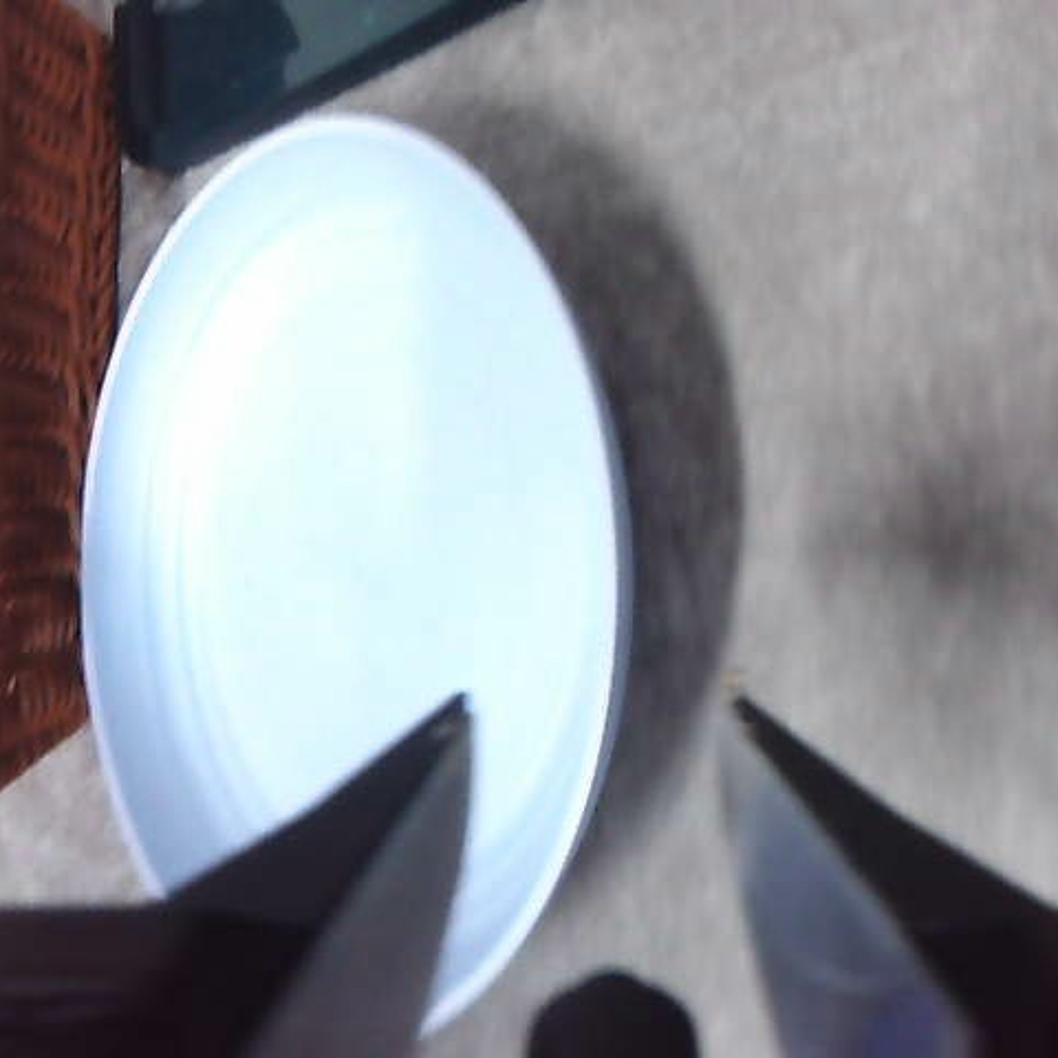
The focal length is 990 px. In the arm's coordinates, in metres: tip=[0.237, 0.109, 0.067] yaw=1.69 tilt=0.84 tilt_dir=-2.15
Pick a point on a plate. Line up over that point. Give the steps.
Plate: pixel (336, 508)
Spot straight below the gripper: (833, 738)
Error right in the picture ≈ -0.132 m
Error up in the picture ≈ 0.050 m
Picture right, in the arm's axes = (cos(yaw), sin(yaw)) = (cos(1.69), sin(1.69)) = (-0.119, 0.993)
Picture up, in the arm's axes = (-sin(yaw), cos(yaw)) = (-0.993, -0.119)
Move = error right × picture right + error up × picture up = -0.132 × (-0.119, 0.993) + 0.050 × (-0.993, -0.119) = (-0.034, -0.137) m
Goal = tip + move = (0.237, 0.109) + (-0.034, -0.137) = (0.203, -0.028) m
Length of the move = √((-0.034)² + (-0.137)²) = 0.141 m
Already lined up (within 0.02 m)? 0.141 ≥ 0.02, so no
